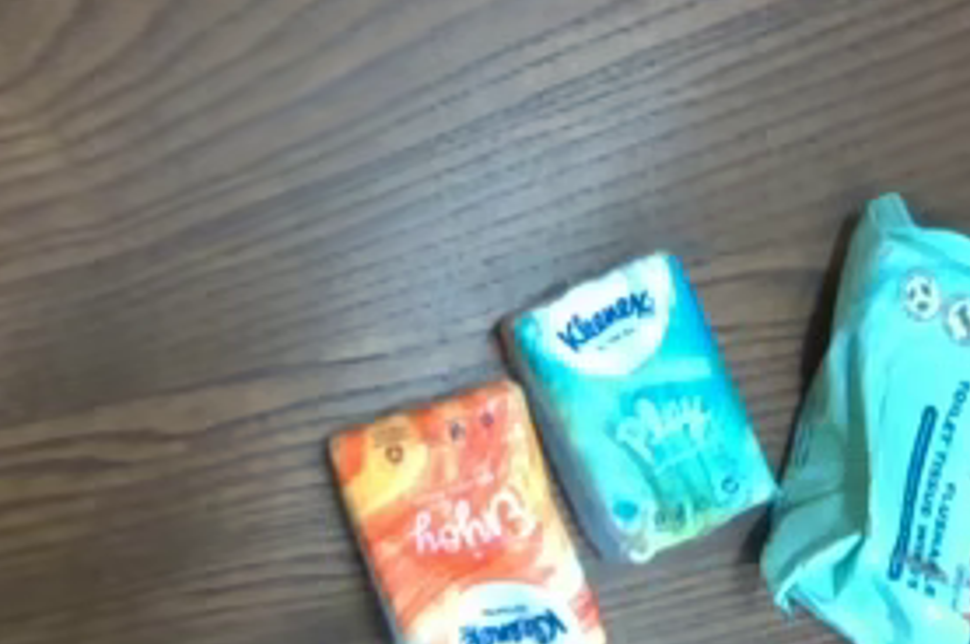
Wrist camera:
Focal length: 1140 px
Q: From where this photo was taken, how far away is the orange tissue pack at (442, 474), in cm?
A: 29.3
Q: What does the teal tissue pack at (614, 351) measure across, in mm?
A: 51
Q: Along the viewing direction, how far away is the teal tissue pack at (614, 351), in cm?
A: 30.3
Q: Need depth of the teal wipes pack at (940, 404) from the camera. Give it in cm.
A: 31.5
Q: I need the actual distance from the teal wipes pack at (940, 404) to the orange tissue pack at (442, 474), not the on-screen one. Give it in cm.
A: 14.1
